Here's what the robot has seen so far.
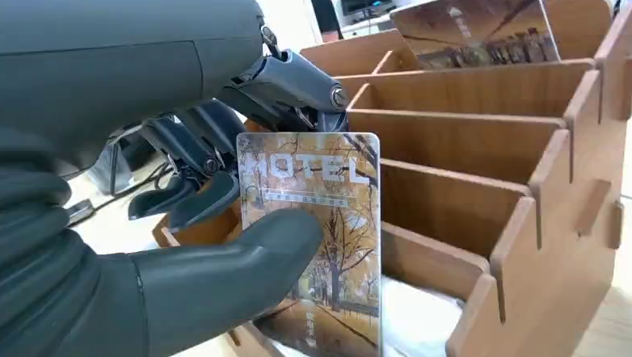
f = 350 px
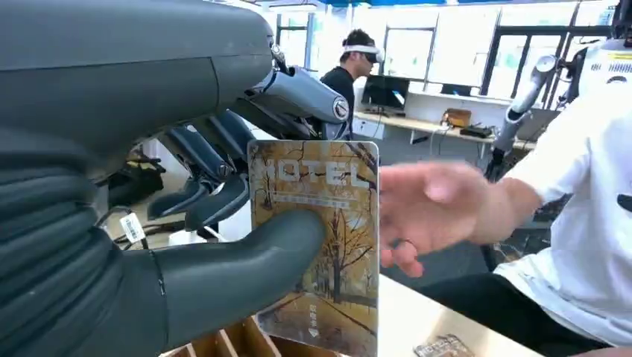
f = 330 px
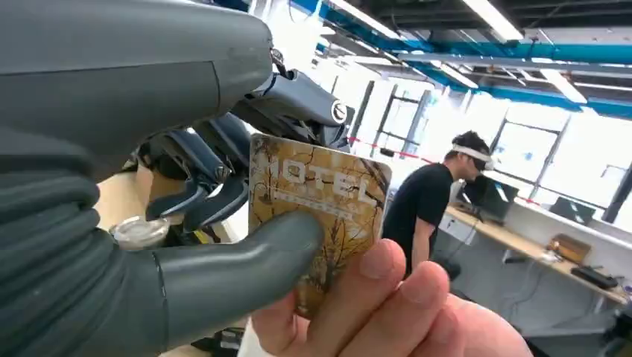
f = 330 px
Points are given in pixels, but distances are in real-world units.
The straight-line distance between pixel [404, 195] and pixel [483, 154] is 17.8 inches.
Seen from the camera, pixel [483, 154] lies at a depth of 66.3 inches.
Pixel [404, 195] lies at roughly 69.7 inches from the camera.
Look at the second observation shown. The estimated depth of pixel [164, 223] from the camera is 24.8 inches.
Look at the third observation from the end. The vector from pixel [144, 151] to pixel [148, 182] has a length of 7.1 inches.
